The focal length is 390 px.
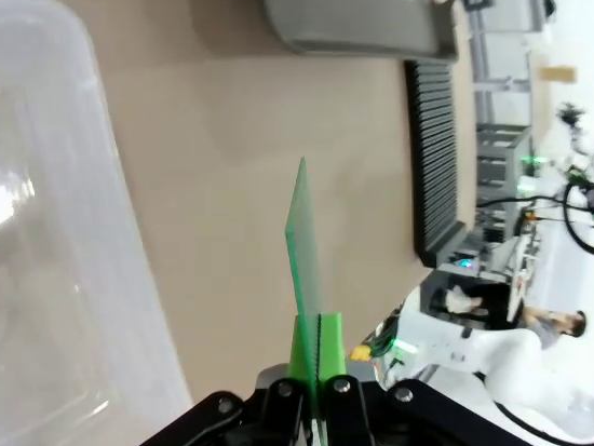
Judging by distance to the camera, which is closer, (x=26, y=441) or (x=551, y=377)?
(x=26, y=441)

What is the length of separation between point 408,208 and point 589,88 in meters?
3.695

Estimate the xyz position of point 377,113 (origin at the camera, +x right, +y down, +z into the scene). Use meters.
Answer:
(0.118, -0.159, 0.551)

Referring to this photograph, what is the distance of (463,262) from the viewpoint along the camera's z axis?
2.780 meters

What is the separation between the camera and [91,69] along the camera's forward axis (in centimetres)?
16.0

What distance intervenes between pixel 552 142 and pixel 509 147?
1032mm

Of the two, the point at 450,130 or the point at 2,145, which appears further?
the point at 450,130

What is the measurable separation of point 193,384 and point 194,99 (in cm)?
27.7

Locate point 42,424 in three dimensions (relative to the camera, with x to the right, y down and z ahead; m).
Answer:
(-0.210, 0.168, 0.246)

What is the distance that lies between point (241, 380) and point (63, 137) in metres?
0.329

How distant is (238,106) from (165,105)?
0.261 feet

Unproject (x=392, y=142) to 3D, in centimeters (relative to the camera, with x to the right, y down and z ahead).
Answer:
(15.0, -12.7, 59.4)

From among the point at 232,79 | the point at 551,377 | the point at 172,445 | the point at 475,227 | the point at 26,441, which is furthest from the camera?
the point at 475,227

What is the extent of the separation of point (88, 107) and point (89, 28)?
126 mm

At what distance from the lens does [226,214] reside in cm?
37.0

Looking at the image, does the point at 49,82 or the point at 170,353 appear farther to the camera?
the point at 170,353

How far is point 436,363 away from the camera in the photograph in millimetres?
910

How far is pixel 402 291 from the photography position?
0.705 m

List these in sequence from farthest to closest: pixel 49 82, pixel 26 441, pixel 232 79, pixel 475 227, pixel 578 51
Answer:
1. pixel 578 51
2. pixel 475 227
3. pixel 232 79
4. pixel 26 441
5. pixel 49 82

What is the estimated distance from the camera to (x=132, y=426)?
0.315m

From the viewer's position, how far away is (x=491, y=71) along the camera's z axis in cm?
322.3

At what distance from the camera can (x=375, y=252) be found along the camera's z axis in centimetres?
60.2

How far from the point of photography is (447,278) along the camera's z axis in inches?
120.67
